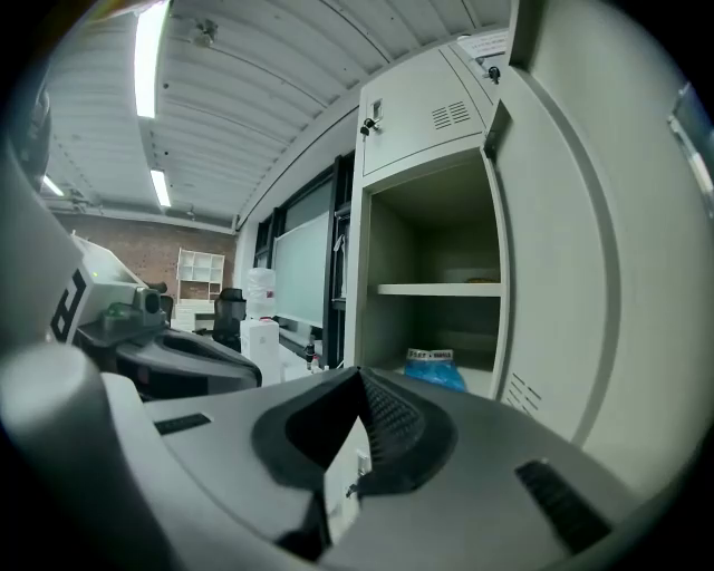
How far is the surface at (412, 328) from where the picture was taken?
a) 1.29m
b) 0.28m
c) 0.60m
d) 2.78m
c
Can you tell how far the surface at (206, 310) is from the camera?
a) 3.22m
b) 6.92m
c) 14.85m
a
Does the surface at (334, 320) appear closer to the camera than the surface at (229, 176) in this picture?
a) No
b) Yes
b
